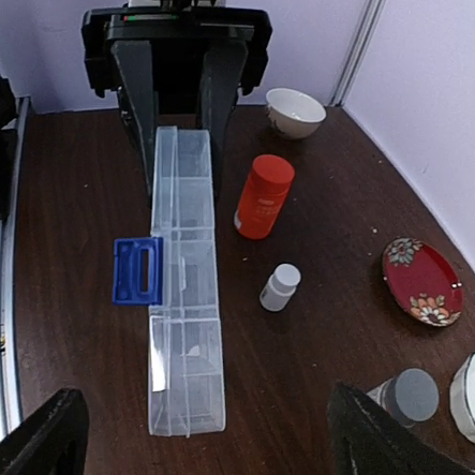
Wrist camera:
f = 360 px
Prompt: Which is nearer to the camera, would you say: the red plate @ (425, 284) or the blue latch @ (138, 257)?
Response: The blue latch, I think.

